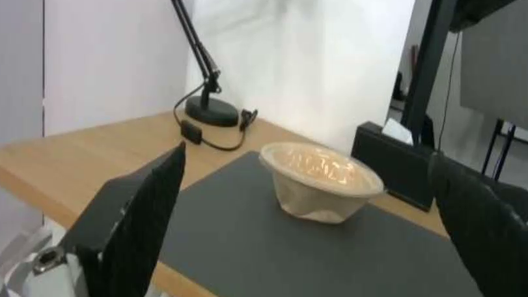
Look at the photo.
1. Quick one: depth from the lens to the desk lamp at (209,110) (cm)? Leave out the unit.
83.7
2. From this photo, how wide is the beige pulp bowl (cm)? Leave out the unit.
16.3
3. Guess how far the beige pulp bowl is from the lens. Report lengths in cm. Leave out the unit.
47.3
